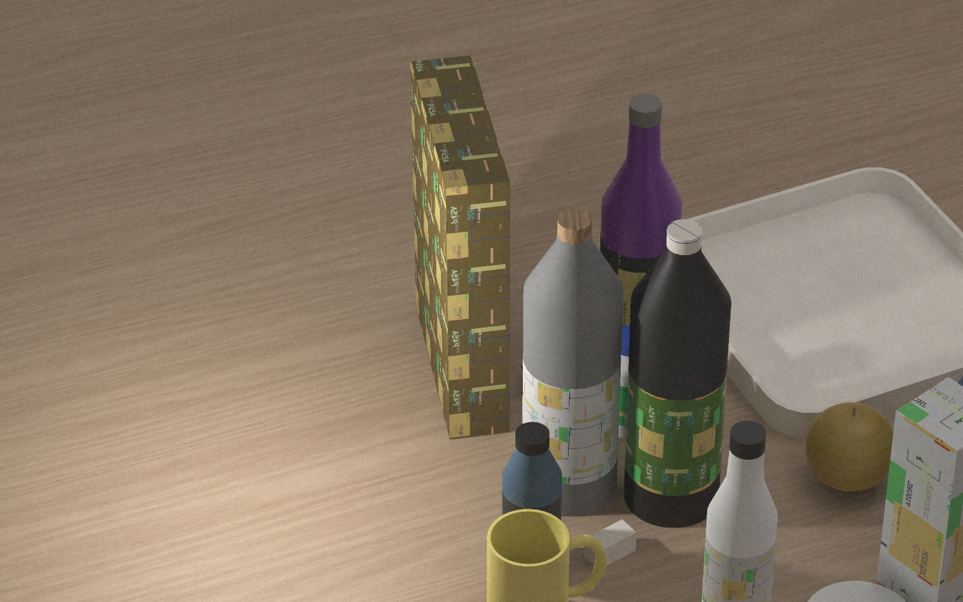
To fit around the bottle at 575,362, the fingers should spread nine centimetres.
